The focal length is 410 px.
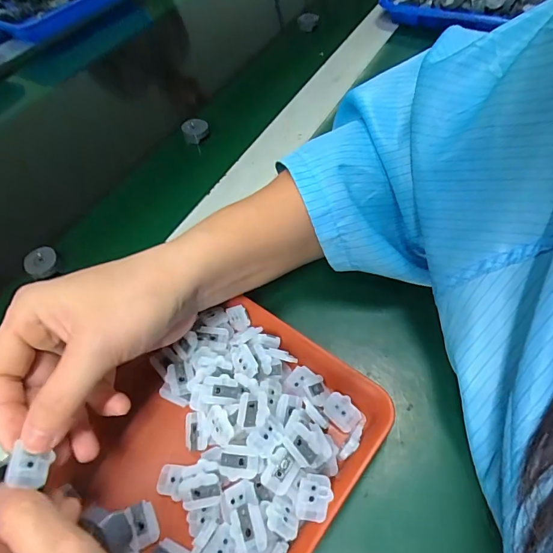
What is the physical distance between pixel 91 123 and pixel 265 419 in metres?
0.826

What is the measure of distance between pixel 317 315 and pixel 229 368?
76 mm

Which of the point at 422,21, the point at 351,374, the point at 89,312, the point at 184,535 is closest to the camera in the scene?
the point at 89,312

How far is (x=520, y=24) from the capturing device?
226 mm

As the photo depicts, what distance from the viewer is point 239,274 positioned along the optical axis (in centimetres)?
24.6

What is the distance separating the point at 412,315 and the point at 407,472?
10.4 cm

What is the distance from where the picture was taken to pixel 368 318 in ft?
0.954

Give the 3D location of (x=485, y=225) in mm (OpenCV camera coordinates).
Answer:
(112, -27, 218)

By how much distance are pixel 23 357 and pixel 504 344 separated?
240mm

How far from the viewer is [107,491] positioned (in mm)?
234

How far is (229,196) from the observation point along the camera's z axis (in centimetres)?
38.5

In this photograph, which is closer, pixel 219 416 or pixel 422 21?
pixel 219 416

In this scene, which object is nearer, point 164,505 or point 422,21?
point 164,505

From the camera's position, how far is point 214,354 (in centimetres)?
26.3

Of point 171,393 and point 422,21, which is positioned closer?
point 171,393

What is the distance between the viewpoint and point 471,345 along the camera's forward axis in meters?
0.221

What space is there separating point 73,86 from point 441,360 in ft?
2.681

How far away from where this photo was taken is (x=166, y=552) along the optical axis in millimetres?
207

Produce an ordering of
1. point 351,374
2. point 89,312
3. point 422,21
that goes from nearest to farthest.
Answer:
point 89,312
point 351,374
point 422,21

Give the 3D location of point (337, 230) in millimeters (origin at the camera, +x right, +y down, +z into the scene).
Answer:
(39, -29, 259)

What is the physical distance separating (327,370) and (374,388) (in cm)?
3.1

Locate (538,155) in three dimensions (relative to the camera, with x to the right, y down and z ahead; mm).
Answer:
(128, -59, 199)

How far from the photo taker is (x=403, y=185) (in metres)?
0.262
